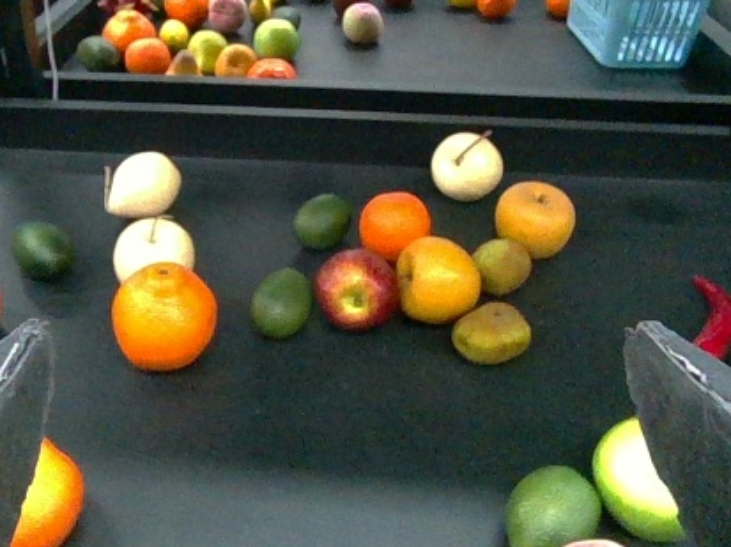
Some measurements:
Operator: Determine the distance from the red apple at (360,289) to the shelf at (294,448). Tell me briefly.
Robot: roughly 174 mm
Operator: width of the red apple at (360,289)? Answer in a sentence.
Robot: It measures about 81 mm.
Operator: Tell me how far into the scene the red apple at (360,289) sits, measured from the camera. Tell me briefly.
Robot: Estimated at 703 mm.
Operator: Compute the depth of the yellowish fruit at (505,266) in camera coordinates. Tell me briefly.
Robot: Around 750 mm.
